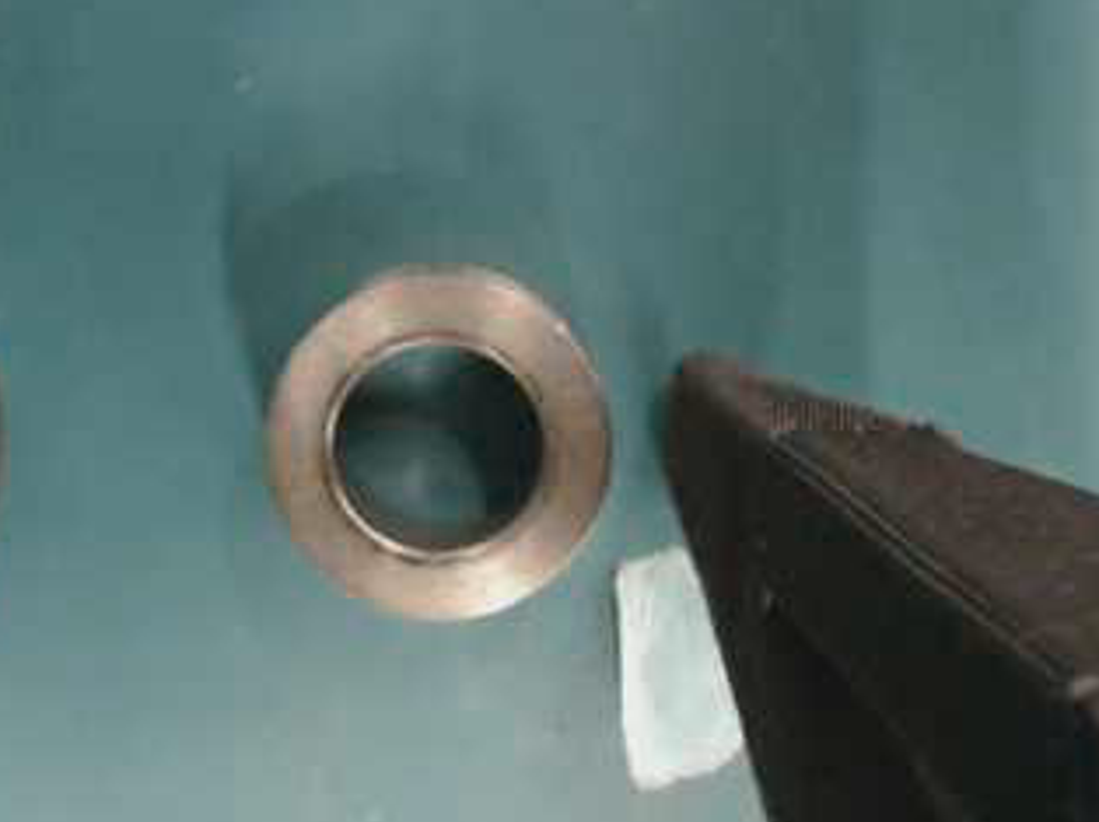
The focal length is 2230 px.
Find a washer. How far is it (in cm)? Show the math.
Position in the image: (439, 435)
Edges: (321, 322), (563, 565)
Size in pixels = sqrt((563 - 321)^2 + (565 - 322)^2) = 343 px
Real size: about 2.5 cm
Depth = focal length * real size / size in pixels = 2230 * 2.5 / 343 = 16.3 cm
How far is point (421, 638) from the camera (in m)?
0.171
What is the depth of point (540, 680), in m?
0.171
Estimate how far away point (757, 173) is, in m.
0.165
